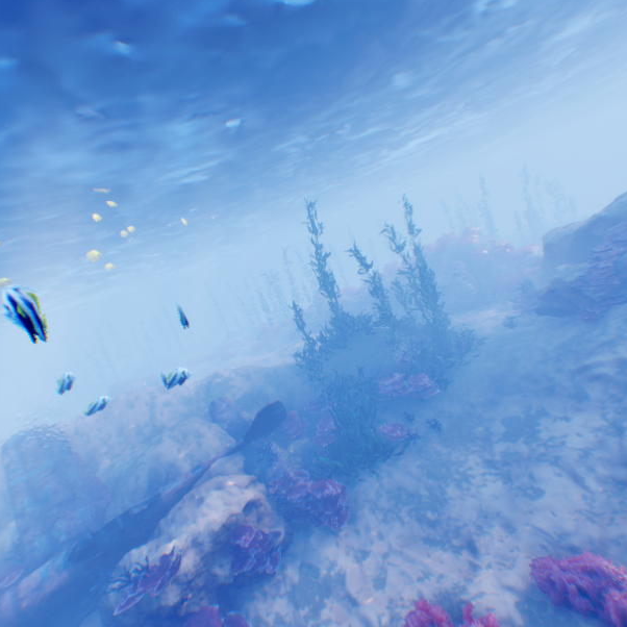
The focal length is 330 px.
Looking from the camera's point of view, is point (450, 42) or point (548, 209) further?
point (548, 209)

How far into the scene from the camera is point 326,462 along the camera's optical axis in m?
12.0

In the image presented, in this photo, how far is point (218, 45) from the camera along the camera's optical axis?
9.33 metres

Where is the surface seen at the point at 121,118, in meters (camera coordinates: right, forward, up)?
(-6.24, 10.91, 6.33)

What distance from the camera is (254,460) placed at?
1190 cm

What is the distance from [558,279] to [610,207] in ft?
9.97

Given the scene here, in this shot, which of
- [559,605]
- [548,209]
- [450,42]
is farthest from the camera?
[548,209]

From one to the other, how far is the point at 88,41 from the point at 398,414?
14393 millimetres

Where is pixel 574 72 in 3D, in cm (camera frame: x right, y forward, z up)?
(1975, 2558, 1821)

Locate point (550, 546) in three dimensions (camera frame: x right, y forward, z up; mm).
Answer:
(5226, 7277, -5140)

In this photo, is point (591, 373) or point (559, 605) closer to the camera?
point (559, 605)

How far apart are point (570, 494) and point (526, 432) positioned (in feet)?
7.08

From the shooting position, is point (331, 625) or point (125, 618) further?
point (125, 618)

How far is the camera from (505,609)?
6407 mm

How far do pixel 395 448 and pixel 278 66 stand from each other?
1369cm

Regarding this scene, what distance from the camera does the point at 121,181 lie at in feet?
50.9

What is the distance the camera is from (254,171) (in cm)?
2097

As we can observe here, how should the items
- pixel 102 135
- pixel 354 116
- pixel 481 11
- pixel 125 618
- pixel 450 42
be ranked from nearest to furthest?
pixel 125 618, pixel 102 135, pixel 481 11, pixel 450 42, pixel 354 116

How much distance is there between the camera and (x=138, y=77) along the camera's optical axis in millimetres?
9410

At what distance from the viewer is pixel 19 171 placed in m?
11.7

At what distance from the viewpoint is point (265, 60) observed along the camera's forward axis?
10741mm

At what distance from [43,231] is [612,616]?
2481 centimetres

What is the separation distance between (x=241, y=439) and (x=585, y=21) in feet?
84.3
